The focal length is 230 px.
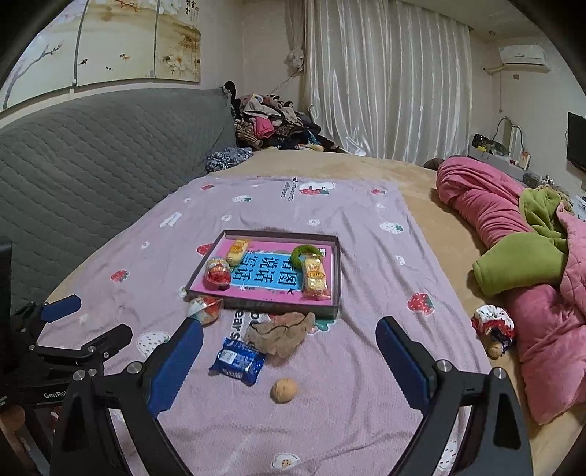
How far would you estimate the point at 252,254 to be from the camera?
0.548m

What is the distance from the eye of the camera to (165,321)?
0.374 metres

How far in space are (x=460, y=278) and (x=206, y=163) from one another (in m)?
1.416

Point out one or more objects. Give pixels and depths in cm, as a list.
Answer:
- bed (366, 421): 22.9 cm
- walnut (284, 390): 25.6 cm
- blue packet (237, 361): 29.6 cm
- tray (335, 278): 46.8 cm

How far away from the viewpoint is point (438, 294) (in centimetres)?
41.3

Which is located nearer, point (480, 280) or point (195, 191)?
point (480, 280)

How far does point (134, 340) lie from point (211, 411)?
209mm

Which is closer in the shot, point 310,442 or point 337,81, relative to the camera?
point 310,442

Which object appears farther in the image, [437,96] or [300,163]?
[437,96]

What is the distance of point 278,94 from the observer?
2172 mm

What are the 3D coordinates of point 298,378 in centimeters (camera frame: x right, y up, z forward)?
(1.0, -17.7, 29.2)

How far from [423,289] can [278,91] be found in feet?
8.839

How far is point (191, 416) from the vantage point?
231 mm

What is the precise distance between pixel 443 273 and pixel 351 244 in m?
0.258

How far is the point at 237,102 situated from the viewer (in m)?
1.753

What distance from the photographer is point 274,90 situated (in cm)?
214.0

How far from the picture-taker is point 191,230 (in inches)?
25.31

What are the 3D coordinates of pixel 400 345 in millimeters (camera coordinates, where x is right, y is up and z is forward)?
(49, -40, 87)
